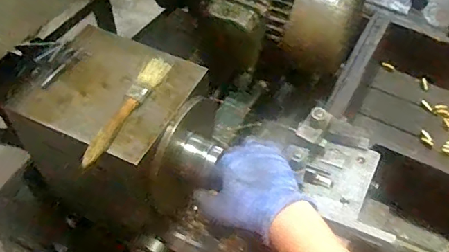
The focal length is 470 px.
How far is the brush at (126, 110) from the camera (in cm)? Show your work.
Edges: (164, 60), (81, 163)
Physical span across the line of sight ≈ 14.2 cm
Span in the image = √((164 − 81)² + (163 − 60)²) = 132 px
Distance = focal length × physical span / span in the image = 470 × 14.2 / 132 = 50.6 cm
